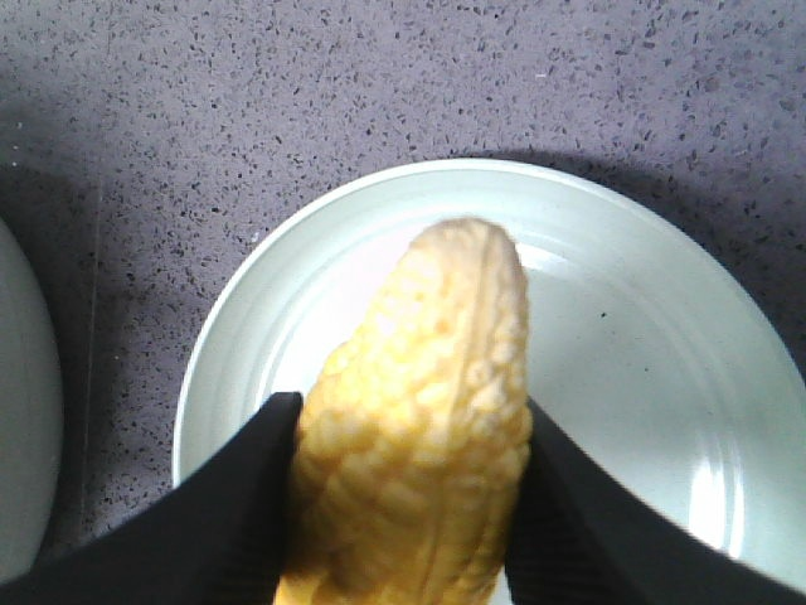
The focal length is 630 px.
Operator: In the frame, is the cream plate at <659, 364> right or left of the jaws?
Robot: right
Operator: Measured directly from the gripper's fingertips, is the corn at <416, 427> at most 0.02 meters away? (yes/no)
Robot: no
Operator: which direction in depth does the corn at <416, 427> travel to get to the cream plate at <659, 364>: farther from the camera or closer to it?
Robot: farther
